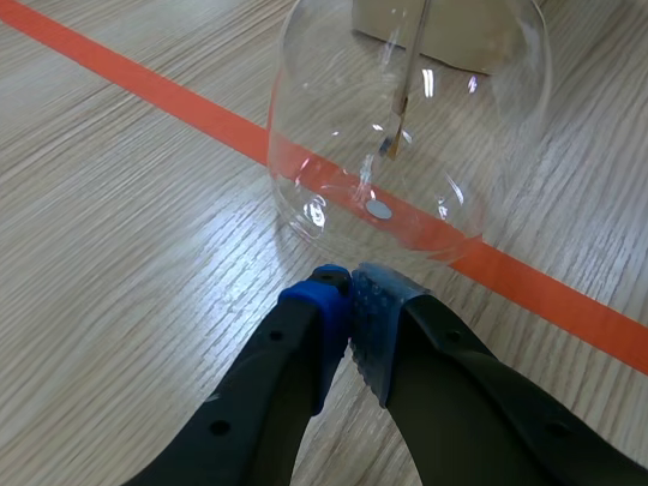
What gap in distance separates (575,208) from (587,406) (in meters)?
0.093

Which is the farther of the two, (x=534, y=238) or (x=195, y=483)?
(x=534, y=238)

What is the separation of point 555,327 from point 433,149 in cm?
10.0

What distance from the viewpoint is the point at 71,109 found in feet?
0.779

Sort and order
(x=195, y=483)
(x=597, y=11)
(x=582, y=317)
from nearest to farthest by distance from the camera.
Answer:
1. (x=195, y=483)
2. (x=582, y=317)
3. (x=597, y=11)

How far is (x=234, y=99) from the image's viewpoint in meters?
0.248

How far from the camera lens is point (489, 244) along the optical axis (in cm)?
19.8

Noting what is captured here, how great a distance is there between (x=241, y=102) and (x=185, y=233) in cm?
8.8

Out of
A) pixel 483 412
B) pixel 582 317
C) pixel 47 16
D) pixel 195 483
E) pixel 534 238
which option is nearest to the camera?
pixel 195 483

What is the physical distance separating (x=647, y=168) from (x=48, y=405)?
275 mm

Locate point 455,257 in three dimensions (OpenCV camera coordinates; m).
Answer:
(0.053, 0.006, 0.193)

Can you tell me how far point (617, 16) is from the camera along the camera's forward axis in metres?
0.321

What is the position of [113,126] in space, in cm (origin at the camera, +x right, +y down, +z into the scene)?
(-10.3, -5.7, 23.1)

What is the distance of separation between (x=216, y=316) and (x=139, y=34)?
199 millimetres

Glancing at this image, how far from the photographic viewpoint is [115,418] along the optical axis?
0.147 metres

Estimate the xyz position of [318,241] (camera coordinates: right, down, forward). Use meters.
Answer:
(-0.002, 0.000, 0.194)

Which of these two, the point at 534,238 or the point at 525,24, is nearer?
the point at 534,238

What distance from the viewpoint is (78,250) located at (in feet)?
0.608

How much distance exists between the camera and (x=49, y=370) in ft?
0.508

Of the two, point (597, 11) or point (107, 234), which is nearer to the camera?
point (107, 234)

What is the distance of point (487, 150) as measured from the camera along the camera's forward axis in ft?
0.764

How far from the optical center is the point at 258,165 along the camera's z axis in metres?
0.219

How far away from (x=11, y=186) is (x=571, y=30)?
33.1cm
